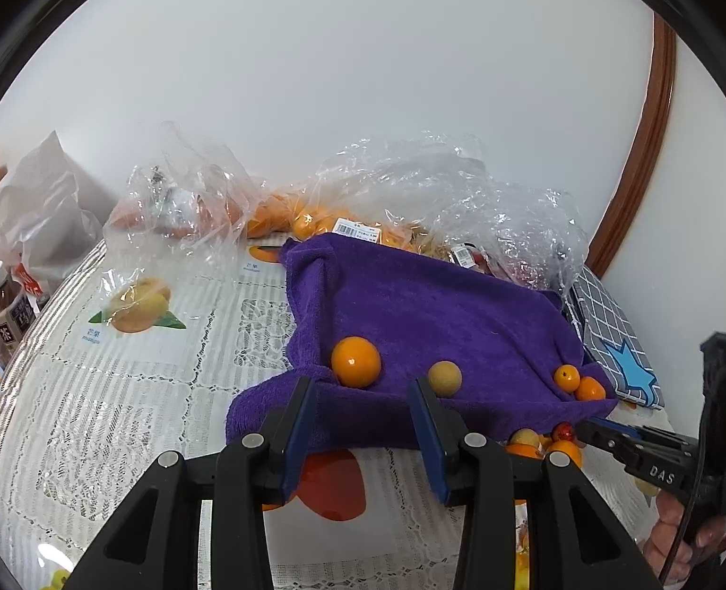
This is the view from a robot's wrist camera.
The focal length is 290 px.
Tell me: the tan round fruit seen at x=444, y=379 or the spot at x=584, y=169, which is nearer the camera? the tan round fruit seen at x=444, y=379
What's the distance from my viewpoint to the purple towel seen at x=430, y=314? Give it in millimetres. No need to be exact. 297 mm
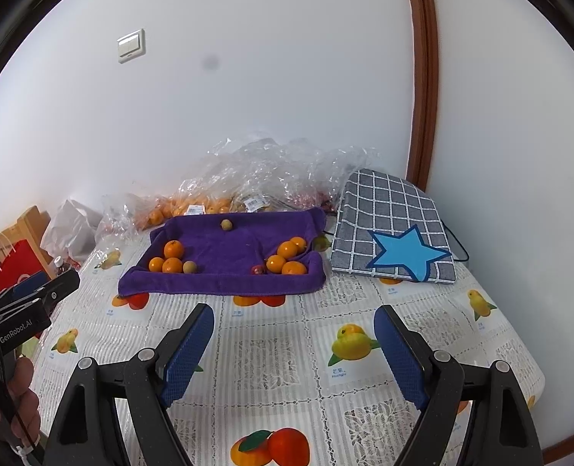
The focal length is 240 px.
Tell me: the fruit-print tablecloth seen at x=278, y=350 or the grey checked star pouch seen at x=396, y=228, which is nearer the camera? the fruit-print tablecloth
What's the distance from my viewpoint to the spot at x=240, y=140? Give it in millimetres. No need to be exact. 602 mm
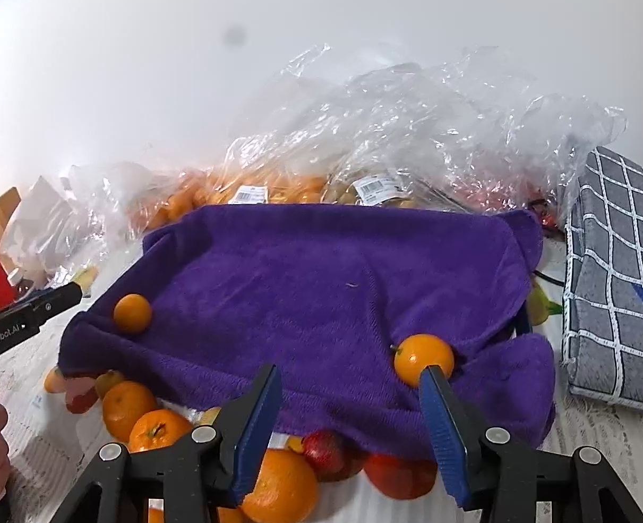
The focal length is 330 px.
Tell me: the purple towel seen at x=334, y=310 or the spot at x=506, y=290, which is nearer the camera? the spot at x=506, y=290
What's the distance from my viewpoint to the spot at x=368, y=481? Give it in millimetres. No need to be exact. 137 mm
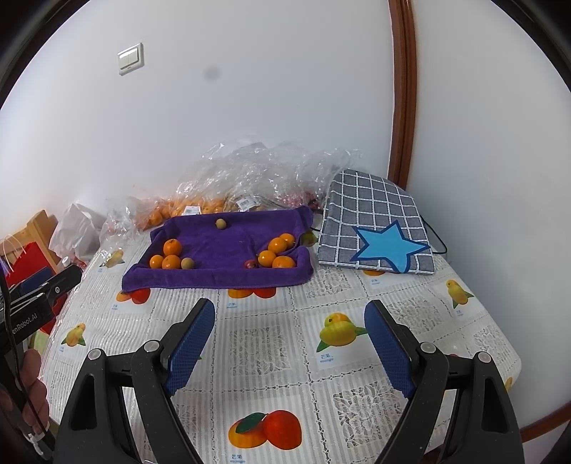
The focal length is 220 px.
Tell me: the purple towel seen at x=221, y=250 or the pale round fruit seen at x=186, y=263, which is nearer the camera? the pale round fruit
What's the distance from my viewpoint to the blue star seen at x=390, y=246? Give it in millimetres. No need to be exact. 409 mm
